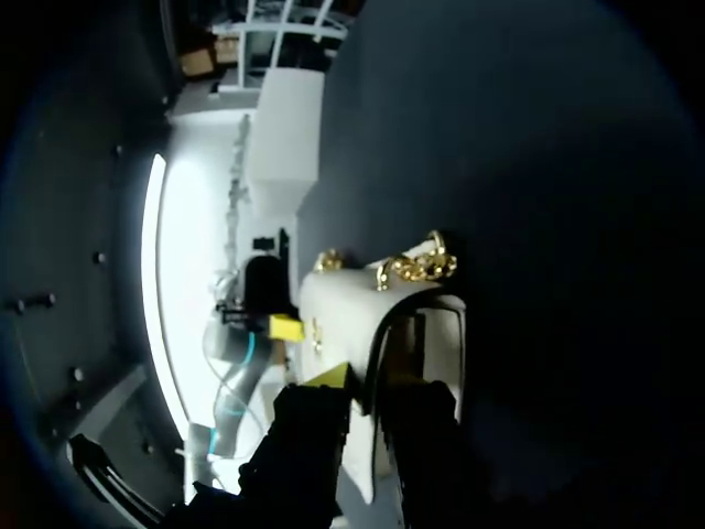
i need the depth for the spot at pixel x=263, y=241
(1) 3.607 m (2) 1.971 m (3) 6.600 m
2
i need the depth for the spot at pixel x=306, y=211
(1) 0.540 m (2) 0.863 m (3) 1.379 m (4) 0.338 m
1
i need the depth for the spot at pixel x=331, y=95
(1) 0.360 m (2) 0.165 m
1
i need the depth for the spot at pixel x=443, y=97
(1) 0.061 m (2) 0.112 m (3) 0.206 m
2
